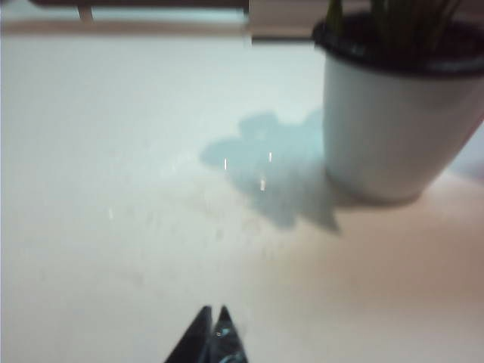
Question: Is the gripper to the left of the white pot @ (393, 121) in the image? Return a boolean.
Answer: true

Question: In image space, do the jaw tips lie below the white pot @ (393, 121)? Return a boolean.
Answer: true

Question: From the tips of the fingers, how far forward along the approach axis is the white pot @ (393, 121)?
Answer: 151 millimetres

